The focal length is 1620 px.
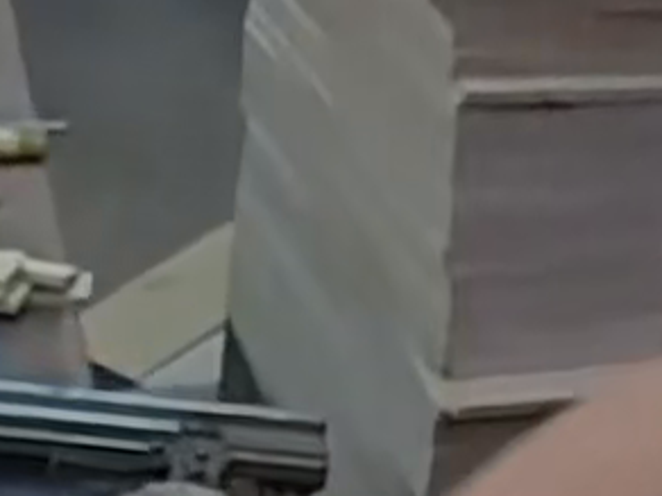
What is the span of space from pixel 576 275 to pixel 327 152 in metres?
0.159

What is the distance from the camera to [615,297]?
27.31 inches

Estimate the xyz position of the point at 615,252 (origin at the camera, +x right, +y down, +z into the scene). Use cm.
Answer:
(11.4, 0.1, 68.3)

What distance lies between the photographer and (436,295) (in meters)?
0.669

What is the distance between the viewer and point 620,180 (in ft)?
2.177

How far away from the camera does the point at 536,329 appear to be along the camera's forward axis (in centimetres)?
69.0

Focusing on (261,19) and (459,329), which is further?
(261,19)

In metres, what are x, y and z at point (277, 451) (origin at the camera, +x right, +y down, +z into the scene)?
(-0.021, 0.080, 0.645)

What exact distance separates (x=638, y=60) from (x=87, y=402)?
255 millimetres

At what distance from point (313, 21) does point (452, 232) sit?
181 millimetres

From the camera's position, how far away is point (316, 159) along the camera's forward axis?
804 mm

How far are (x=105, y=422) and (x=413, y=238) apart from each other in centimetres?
14.9

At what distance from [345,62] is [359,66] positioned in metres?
0.016

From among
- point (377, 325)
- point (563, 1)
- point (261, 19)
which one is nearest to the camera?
point (563, 1)

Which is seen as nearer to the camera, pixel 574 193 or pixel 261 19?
pixel 574 193

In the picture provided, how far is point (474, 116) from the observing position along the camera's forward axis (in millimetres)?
619

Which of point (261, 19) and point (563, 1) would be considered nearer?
point (563, 1)

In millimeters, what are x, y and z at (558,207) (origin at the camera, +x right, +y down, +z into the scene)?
(89, -17, 663)

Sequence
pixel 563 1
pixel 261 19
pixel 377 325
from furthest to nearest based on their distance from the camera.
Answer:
1. pixel 261 19
2. pixel 377 325
3. pixel 563 1

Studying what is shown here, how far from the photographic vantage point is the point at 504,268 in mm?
670

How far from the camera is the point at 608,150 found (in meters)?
0.653

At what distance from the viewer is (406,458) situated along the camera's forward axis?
27.62 inches

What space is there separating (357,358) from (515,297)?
0.288 feet
